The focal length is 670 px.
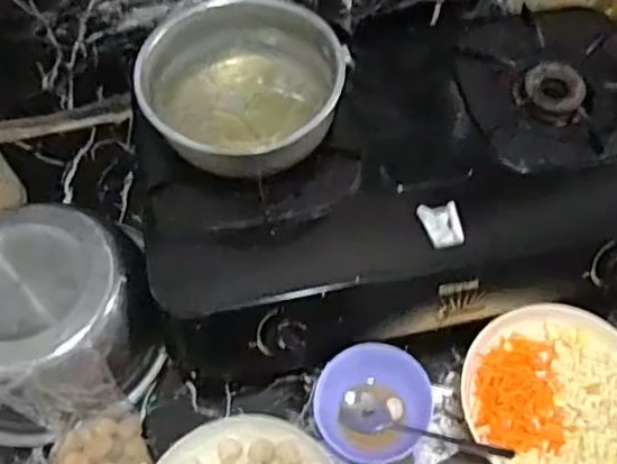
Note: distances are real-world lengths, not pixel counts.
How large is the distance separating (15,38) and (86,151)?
0.529 feet

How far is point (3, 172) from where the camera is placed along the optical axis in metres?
0.791

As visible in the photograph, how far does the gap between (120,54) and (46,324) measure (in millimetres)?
322

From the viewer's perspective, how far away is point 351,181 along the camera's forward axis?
2.277ft

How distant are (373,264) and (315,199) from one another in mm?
142

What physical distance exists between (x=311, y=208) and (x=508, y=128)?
26.5cm

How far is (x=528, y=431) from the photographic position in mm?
630

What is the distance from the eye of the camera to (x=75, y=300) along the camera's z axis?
0.660m

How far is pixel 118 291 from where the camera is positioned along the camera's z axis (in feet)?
2.197

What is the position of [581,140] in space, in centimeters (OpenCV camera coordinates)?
(29.1, -9.6, 68.5)

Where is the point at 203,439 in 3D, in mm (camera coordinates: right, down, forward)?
(-99, 204, 671)

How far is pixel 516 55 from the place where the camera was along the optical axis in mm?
779

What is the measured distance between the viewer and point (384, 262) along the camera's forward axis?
788 millimetres

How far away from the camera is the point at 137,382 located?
709 mm

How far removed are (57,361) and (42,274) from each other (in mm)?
92

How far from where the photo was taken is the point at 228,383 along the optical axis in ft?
2.325

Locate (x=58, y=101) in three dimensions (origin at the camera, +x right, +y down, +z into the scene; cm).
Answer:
(-29.3, -15.6, 84.0)
